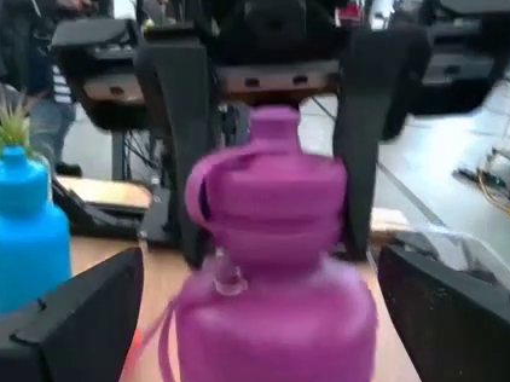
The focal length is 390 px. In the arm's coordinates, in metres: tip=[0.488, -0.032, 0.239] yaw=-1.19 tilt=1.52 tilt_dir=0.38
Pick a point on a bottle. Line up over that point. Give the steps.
Bottle: pixel (267, 271)
Going straight down, the gripper lands at: (252, 345)
Gap right in the picture ≈ 0.003 m
Gap up in the picture ≈ 0.014 m
Picture right, in the arm's axes = (cos(yaw), sin(yaw)) = (cos(-1.19), sin(-1.19)) = (0.372, -0.928)
Picture up, in the arm's axes = (-sin(yaw), cos(yaw)) = (0.928, 0.372)
Move = gap right · picture right + gap up · picture up = 0.003 · (0.372, -0.928) + 0.014 · (0.928, 0.372) = (0.014, 0.002) m
New position = tip + move = (0.488, -0.032) + (0.014, 0.002) = (0.502, -0.030) m
Length of the move = √(0.014² + 0.002²) = 0.014 m
Lined up before moving (within 0.02 m)? 0.014 < 0.02, so yes
